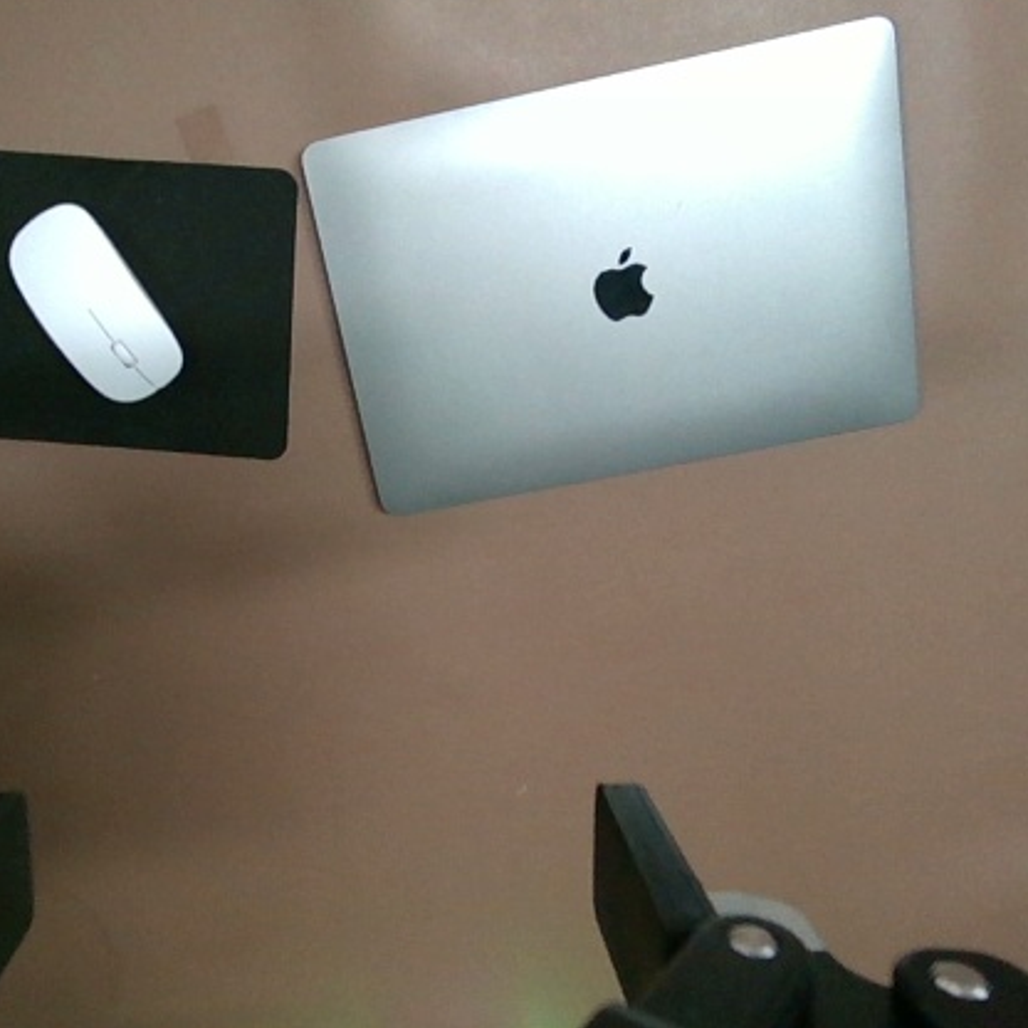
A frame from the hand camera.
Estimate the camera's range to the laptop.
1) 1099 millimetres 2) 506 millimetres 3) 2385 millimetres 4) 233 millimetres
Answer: 2)
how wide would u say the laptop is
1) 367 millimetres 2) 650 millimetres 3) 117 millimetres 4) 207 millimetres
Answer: 4)
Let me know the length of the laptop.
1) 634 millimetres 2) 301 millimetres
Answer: 2)
